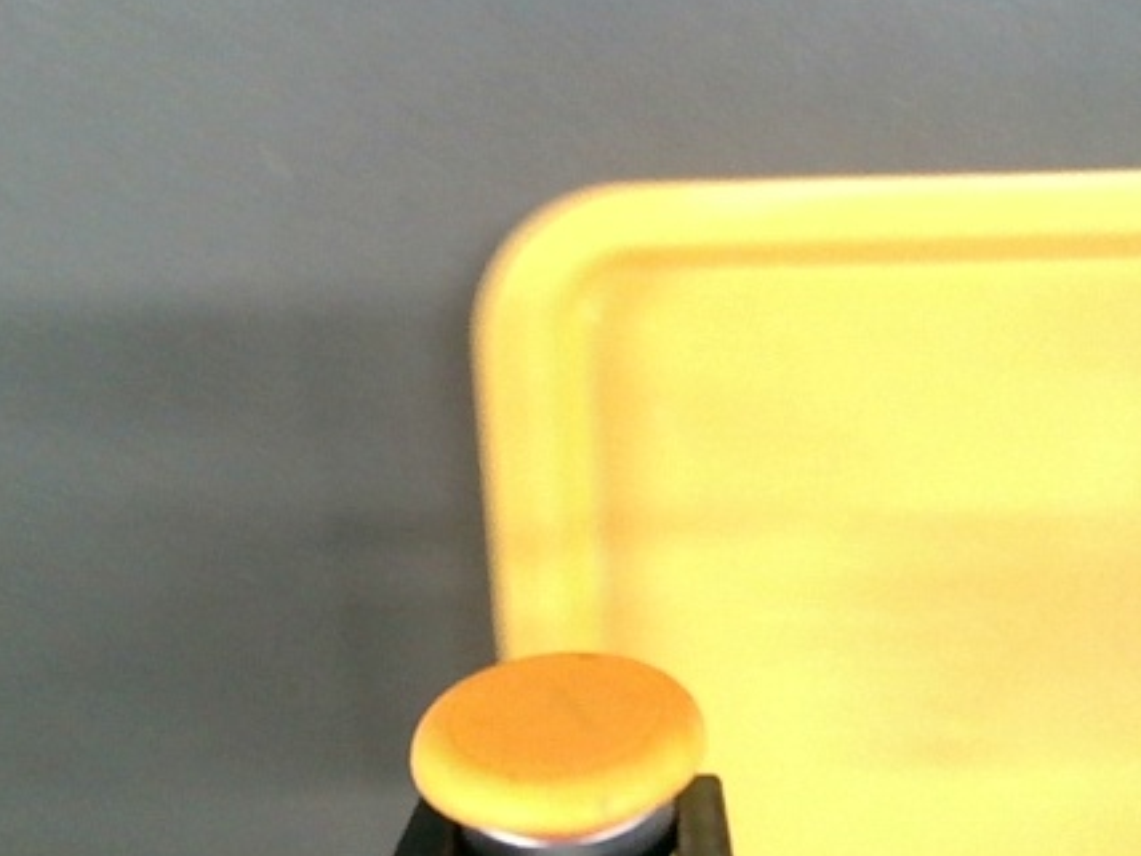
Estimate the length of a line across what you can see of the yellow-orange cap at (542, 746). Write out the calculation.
Actual size ~ 3.9 cm
Endpoints: (411, 746), (702, 746)
Size in pixels = 702 - 411 = 291 px
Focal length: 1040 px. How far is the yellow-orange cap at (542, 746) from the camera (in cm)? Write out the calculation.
Distance = focal length * actual size / size in pixels = 1040 * 3.9 / 291 = 13.9 cm
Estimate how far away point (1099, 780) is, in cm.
32.2
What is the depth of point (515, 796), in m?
0.125
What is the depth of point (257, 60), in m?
0.246
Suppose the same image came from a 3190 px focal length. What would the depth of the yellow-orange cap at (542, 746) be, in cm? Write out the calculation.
Distance = focal length * actual size / size in pixels = 3190 * 3.9 / 291 = 42.8 cm
